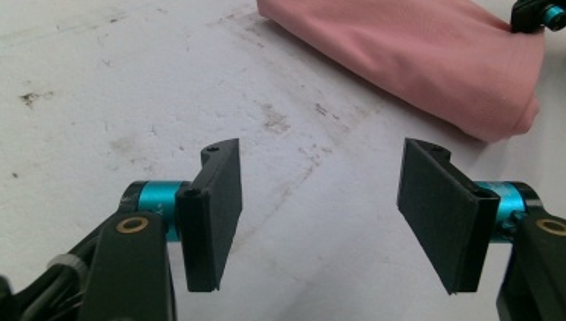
> If you measured straight from the point at (225,14) to the point at (263,81) with a ruler, what would you get, in millimetres? No need to be exact.
around 74 mm
> If you measured straight from the point at (356,271) to the point at (82,102) with a ruler, what would you get, in millimetres? No need to be exact.
around 150 mm
> If you measured straight from the point at (168,165) to the point at (64,15) with a ruler, what would you get, in millimetres? No need to be exact.
around 127 mm
